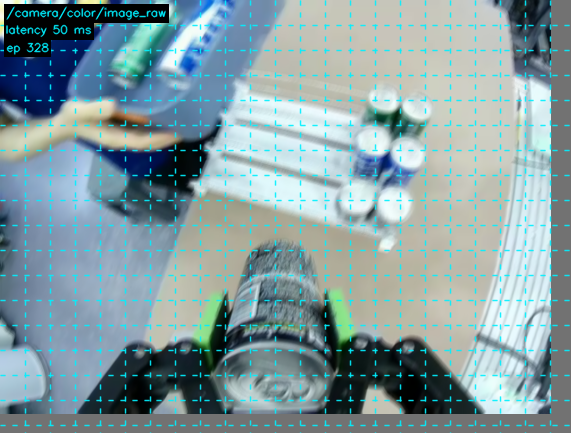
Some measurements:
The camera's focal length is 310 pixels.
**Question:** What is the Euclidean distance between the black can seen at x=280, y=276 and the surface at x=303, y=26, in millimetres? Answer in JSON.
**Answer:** {"answer_mm": 682}

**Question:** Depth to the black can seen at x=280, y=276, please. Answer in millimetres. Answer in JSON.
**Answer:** {"answer_mm": 147}

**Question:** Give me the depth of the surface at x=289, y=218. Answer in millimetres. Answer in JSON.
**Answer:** {"answer_mm": 558}

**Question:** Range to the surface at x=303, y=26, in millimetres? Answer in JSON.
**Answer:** {"answer_mm": 645}

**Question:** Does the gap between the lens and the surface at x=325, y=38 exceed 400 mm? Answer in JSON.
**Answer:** {"answer": true}

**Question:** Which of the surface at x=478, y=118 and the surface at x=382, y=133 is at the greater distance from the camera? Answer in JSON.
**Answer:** {"answer": "surface at x=478, y=118"}

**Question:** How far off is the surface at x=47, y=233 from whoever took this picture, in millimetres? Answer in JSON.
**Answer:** {"answer_mm": 1723}

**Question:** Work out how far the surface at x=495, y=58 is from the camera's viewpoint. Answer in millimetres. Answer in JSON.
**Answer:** {"answer_mm": 548}

